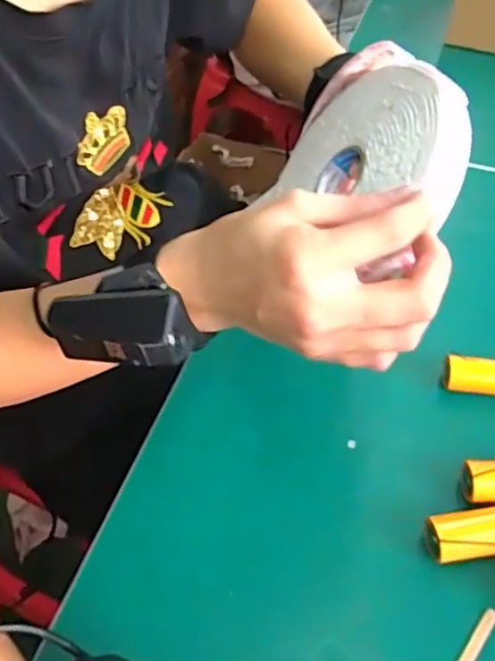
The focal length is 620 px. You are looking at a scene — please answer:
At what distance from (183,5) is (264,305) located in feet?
1.064

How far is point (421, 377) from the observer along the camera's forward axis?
0.407m

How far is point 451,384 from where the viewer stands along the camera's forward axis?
0.401 m

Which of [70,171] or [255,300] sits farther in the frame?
[70,171]

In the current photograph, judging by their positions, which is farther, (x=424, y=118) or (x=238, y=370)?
(x=238, y=370)

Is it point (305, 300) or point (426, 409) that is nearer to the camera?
point (305, 300)

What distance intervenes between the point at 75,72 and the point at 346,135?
173 millimetres

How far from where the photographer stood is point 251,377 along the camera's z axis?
399 mm

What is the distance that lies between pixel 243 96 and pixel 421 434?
1065mm

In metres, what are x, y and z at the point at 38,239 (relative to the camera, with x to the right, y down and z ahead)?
(-0.147, -0.065, 0.426)

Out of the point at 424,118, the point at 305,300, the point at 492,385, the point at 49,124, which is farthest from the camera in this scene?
the point at 492,385

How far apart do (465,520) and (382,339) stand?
0.118 meters

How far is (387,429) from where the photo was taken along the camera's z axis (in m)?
0.387

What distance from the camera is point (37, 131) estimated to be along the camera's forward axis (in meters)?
0.355

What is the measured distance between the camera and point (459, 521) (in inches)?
13.17

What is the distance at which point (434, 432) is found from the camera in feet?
1.278

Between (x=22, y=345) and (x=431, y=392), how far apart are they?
251mm

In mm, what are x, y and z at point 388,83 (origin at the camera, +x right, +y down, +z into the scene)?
(84, -148, 356)

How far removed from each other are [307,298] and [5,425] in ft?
1.144

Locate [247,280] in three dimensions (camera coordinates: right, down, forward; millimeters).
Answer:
(0, -24, 283)

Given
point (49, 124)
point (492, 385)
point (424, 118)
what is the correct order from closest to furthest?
point (424, 118)
point (49, 124)
point (492, 385)

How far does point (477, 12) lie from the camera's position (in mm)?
690

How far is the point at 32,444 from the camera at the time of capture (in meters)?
0.509
